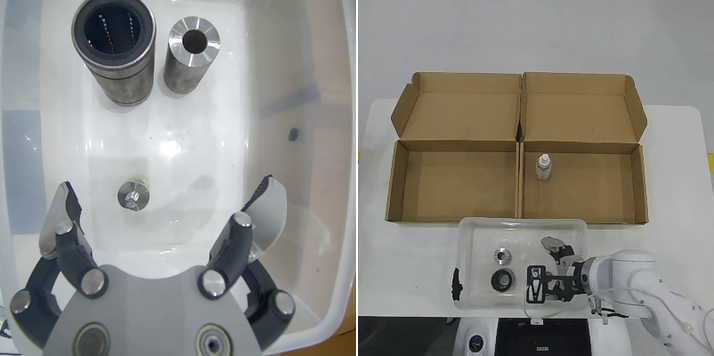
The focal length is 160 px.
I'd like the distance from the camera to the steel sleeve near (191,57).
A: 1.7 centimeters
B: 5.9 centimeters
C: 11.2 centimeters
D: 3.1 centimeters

C

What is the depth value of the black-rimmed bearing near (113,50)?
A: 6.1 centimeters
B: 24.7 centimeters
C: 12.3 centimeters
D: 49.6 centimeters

C

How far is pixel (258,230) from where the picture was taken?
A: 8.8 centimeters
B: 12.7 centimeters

A

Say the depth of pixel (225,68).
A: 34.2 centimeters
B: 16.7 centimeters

B

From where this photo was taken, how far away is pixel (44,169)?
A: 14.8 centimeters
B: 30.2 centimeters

A

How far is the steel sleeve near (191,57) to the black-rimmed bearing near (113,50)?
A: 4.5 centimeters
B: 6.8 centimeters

B

